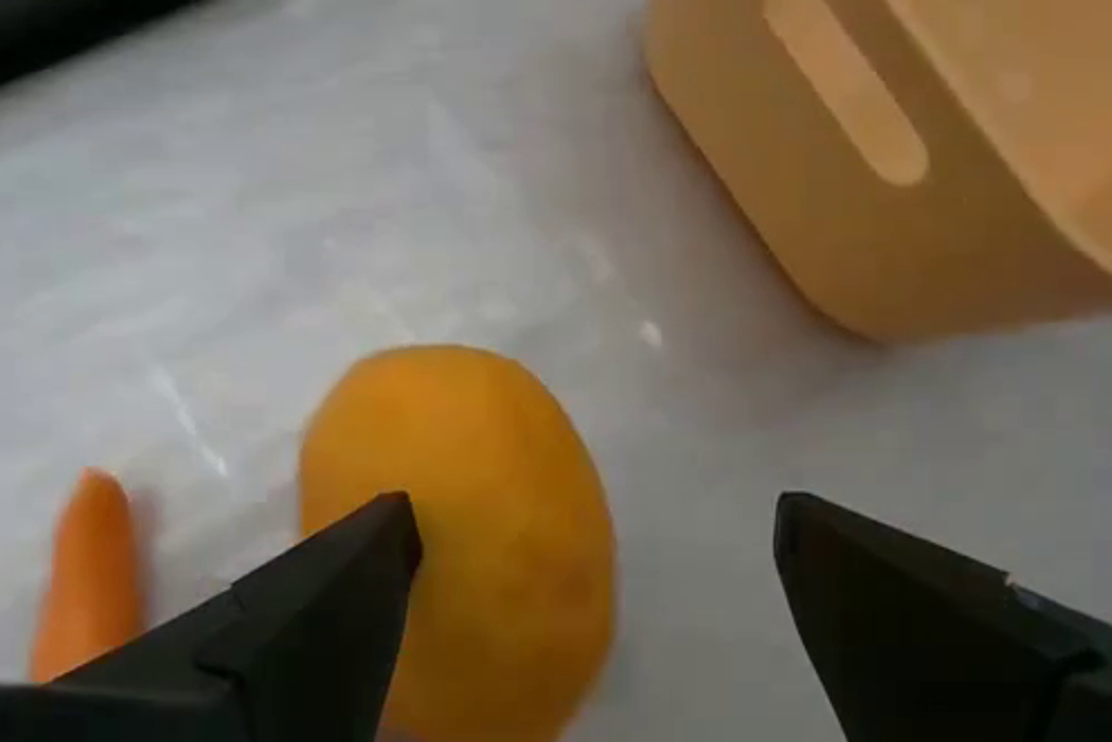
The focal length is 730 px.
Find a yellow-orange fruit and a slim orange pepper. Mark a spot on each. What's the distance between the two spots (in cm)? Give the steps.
Yellow-orange fruit: pixel (458, 539), depth ≈ 10.7 cm
Slim orange pepper: pixel (86, 570), depth ≈ 12.7 cm
Difference in the image plane ≈ 6.8 cm
Depth difference = 12.7 - 10.7 = 2.0 cm
Total distance = √(difference in the image plane² + depth difference²) = √(6.8² + 2.0²) = 7.1 cm
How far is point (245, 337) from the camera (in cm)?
15.1
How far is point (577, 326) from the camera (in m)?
0.165
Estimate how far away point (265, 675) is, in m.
0.062
